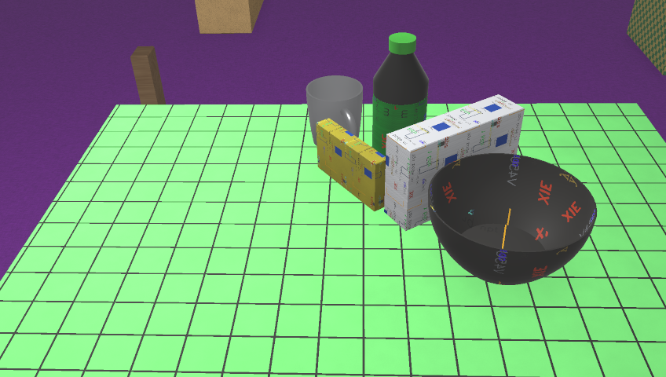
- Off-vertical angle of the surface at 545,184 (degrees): 16
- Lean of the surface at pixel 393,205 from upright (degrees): 0
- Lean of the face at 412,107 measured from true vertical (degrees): 0
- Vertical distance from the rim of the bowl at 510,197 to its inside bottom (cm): 7
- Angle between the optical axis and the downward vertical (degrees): 54
